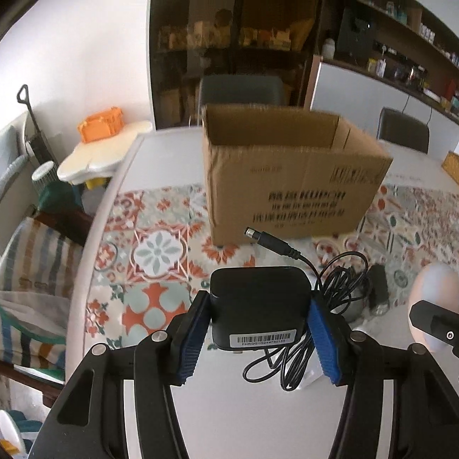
Is the arm less likely to bump nearby things while moving the cardboard box at (287, 172) than while moving the black adapter at (259, 306)?
Answer: No
Sliding the orange crate at (102, 125) straight sideways out of the frame, which way is the longer trip, right or left?
Answer: Right
